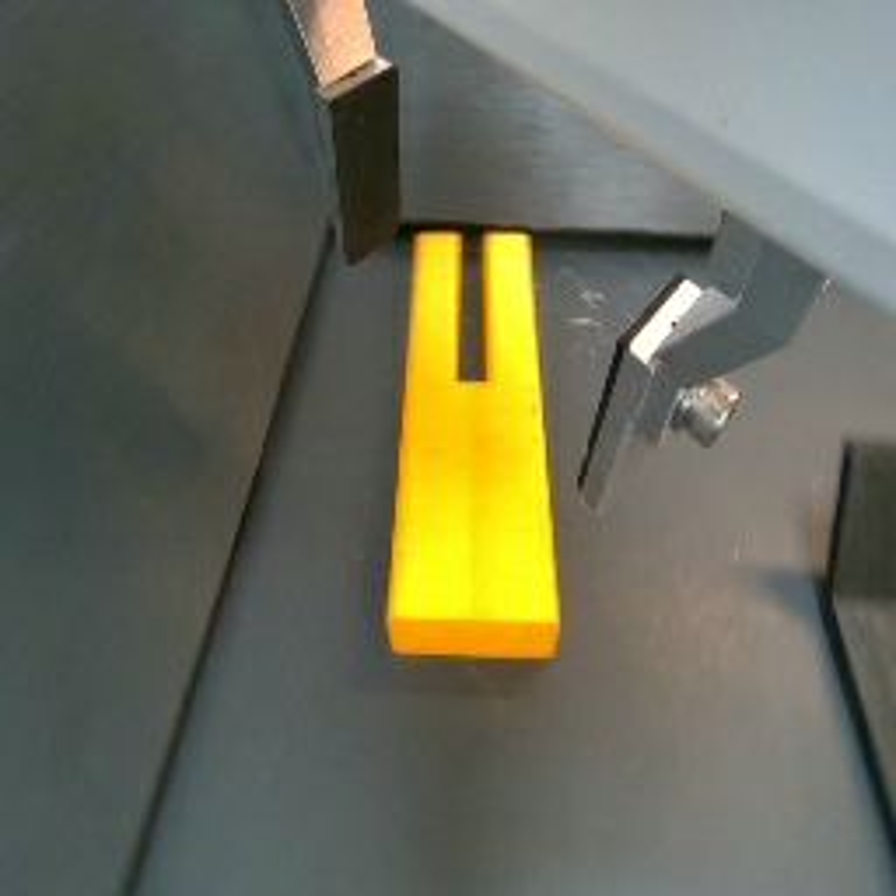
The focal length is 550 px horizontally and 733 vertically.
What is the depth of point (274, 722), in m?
0.172
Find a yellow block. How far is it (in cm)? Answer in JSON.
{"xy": [474, 575], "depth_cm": 17.3}
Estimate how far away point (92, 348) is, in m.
0.174
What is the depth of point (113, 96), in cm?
20.4
